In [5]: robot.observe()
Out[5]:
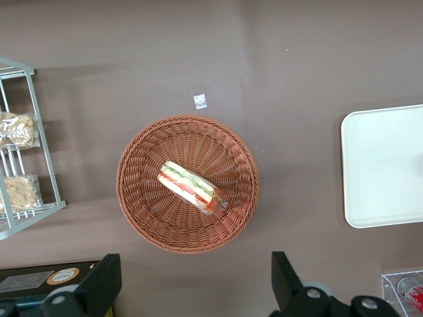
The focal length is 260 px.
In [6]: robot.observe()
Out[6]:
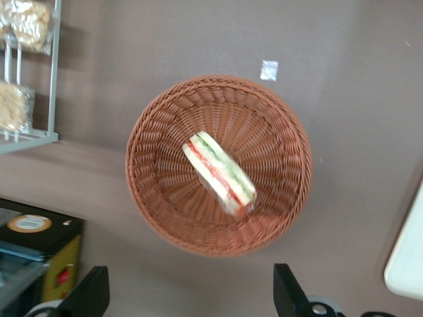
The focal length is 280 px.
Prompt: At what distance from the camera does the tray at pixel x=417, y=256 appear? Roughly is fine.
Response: 50 cm

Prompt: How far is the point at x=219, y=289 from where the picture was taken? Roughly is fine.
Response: 54 cm

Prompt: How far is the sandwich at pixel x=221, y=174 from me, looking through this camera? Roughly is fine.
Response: 40 cm

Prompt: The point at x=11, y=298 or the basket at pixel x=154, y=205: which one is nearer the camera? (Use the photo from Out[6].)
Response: the point at x=11, y=298

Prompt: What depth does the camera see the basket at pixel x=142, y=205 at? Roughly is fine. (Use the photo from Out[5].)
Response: 57 cm

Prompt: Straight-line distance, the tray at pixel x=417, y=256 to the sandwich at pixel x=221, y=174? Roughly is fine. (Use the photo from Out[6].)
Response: 40 cm

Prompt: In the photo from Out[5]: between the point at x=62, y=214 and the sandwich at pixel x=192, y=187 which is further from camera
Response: the point at x=62, y=214

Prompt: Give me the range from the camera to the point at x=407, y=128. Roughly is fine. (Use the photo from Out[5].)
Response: 56 cm

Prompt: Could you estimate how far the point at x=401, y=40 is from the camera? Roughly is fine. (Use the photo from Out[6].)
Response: 44 cm

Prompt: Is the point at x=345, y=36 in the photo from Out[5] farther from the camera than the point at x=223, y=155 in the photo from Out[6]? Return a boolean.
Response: true

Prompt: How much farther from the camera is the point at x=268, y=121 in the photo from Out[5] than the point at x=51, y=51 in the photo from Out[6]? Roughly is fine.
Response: 9 cm

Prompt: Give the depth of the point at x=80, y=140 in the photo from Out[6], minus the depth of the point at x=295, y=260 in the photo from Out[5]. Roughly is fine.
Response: -10 cm

